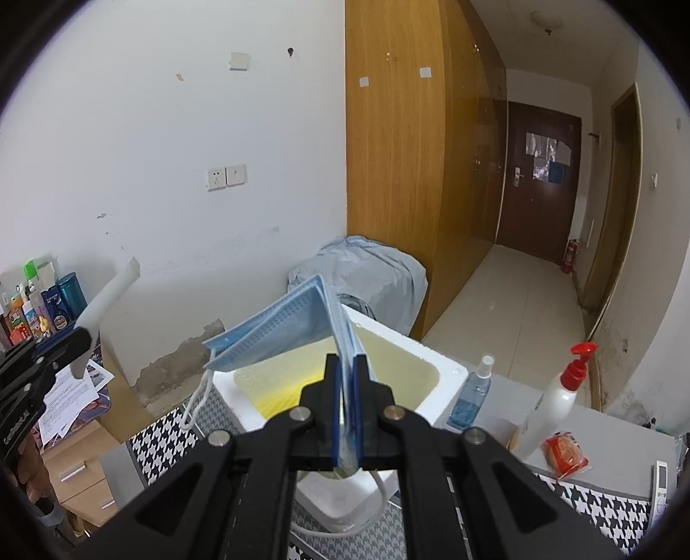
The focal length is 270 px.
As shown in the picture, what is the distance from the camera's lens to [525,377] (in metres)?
1.26

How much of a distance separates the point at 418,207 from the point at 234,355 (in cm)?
129.3

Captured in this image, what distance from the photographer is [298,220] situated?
1299mm

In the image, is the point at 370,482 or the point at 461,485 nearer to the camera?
the point at 461,485

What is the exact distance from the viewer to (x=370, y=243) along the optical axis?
4.938 ft

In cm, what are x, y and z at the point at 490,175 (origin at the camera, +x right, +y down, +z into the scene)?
(133.7, -109.0, 200.5)

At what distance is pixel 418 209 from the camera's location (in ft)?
4.14

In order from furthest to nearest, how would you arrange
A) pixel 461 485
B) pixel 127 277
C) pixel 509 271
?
pixel 509 271, pixel 127 277, pixel 461 485

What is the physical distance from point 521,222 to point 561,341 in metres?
2.03

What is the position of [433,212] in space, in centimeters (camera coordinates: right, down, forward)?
(43.5, -40.3, 122.1)

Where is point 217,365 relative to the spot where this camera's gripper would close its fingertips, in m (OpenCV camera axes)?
(-0.078, 0.007, 0.013)

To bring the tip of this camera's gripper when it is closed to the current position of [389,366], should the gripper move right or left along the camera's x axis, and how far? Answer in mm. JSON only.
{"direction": "right", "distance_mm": 45}

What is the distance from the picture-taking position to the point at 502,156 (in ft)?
7.91

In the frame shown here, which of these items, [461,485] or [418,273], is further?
[418,273]

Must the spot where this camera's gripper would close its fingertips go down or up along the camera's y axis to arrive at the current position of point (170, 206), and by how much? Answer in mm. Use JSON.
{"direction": "up", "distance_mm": 355}

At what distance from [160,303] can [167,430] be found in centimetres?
74.7

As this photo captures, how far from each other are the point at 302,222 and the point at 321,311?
1256 millimetres

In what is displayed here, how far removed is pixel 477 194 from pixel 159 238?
2022 millimetres

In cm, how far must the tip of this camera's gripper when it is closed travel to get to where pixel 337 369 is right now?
2.8

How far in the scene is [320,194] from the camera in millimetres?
1353

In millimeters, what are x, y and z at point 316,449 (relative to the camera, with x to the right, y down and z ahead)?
(-8, 44, 65)

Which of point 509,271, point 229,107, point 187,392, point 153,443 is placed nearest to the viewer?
point 153,443

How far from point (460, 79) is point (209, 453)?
1.66 metres

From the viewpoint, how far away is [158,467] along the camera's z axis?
0.24 m

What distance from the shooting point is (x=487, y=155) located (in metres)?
1.76

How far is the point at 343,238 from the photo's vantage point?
1612 millimetres

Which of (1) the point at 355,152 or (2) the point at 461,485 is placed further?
(1) the point at 355,152
